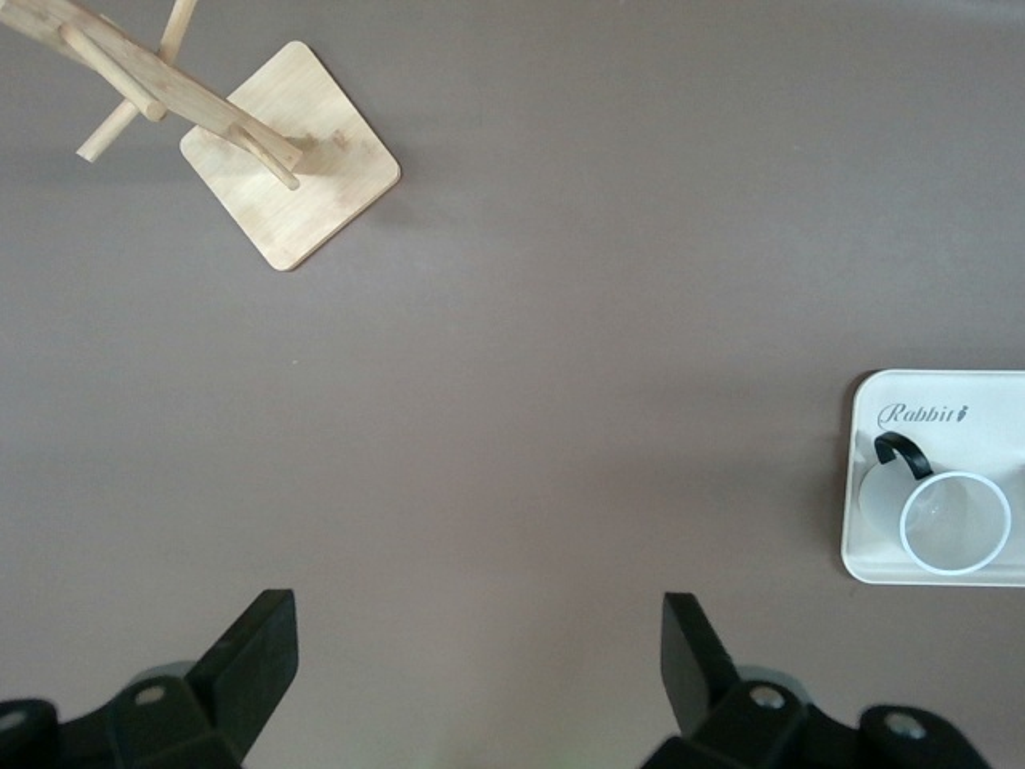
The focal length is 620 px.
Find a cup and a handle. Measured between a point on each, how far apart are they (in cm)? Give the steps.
Cup: at (948, 516), depth ≈ 62.5 cm
Handle: at (891, 444), depth ≈ 57.4 cm
Offset across the image ≈ 11.9 cm
Depth offset = 62.5 - 57.4 = 5.1 cm
Distance = √(offset across the image² + depth offset²) = √(11.9² + 5.1²) = 12.9 cm
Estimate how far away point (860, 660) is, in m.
0.654
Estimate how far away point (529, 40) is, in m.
0.586
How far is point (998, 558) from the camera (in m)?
0.632
